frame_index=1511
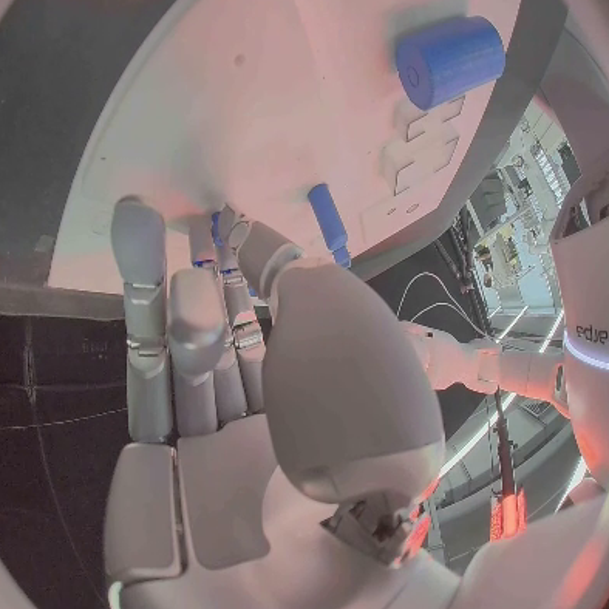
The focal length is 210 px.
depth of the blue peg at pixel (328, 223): 13.7 cm
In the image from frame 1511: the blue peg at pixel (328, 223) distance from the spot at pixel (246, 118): 7.5 cm
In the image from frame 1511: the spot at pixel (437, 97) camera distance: 7.4 cm
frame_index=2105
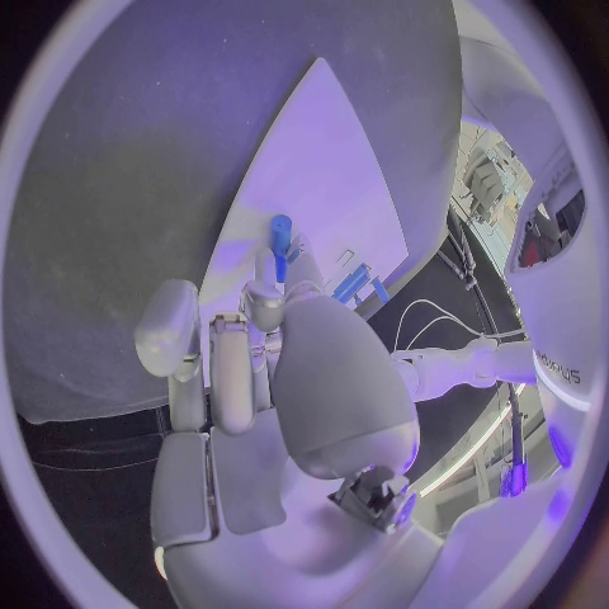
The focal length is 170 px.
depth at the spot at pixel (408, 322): 68.4 cm
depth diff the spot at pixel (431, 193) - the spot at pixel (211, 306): 5.5 cm
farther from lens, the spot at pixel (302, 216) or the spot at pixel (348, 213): the spot at pixel (348, 213)
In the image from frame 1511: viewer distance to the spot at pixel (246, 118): 8.6 cm
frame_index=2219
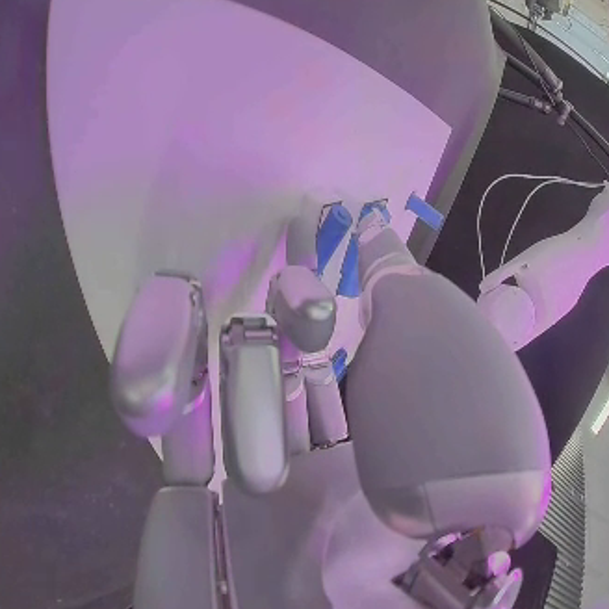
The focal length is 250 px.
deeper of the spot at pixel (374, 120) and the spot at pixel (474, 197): the spot at pixel (474, 197)
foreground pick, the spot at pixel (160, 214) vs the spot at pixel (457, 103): the spot at pixel (160, 214)
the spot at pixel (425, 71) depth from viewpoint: 15.4 cm
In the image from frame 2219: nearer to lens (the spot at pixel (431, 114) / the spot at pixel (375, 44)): the spot at pixel (375, 44)
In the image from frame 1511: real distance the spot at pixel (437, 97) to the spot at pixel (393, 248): 43.4 cm
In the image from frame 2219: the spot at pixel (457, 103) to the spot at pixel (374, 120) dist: 20.7 cm
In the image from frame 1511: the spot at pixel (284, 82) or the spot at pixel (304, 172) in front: the spot at pixel (284, 82)
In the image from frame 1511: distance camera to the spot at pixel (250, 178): 12.3 cm
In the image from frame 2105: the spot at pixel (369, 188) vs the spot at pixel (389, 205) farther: the spot at pixel (389, 205)
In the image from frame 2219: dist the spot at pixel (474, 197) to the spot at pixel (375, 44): 67.0 cm
